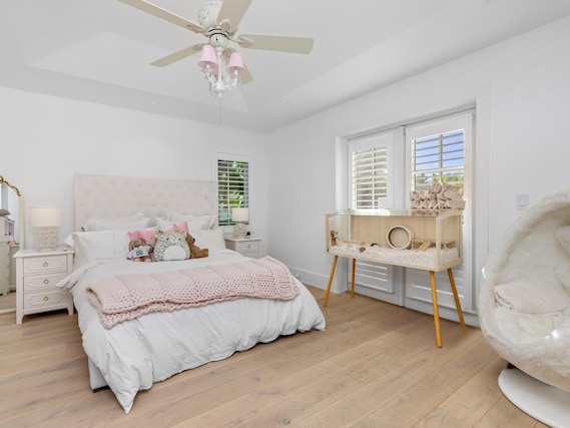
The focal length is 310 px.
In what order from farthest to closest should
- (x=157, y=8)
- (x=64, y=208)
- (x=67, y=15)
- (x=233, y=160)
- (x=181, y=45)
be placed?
(x=233, y=160) → (x=64, y=208) → (x=181, y=45) → (x=67, y=15) → (x=157, y=8)

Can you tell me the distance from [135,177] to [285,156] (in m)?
2.22

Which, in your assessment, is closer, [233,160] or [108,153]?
[108,153]

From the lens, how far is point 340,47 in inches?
109

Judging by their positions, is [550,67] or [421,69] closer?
[550,67]

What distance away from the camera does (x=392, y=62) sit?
293 cm

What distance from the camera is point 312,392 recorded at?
74.6 inches

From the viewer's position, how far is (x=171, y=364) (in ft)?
6.66

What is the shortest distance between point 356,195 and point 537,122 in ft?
6.32

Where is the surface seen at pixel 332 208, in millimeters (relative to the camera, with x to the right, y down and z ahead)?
(615, -67, 4139)

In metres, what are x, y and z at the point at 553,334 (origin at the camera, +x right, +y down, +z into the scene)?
(1.33, 0.60, 1.60)

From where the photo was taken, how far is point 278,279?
263 centimetres

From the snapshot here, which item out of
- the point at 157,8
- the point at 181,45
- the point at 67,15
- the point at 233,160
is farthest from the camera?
the point at 233,160

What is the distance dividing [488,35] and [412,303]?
260 cm

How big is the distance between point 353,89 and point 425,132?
3.02 ft

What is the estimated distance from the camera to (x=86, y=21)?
8.15 feet

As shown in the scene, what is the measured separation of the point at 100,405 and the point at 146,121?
3488 mm

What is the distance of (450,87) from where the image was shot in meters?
2.96

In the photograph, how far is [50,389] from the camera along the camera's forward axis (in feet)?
6.10

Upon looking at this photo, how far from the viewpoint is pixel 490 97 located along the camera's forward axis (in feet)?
8.88

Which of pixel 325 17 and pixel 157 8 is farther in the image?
pixel 325 17

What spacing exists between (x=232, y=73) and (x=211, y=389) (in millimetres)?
2001

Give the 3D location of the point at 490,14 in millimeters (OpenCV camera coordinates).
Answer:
(1463, -1426, 2284)
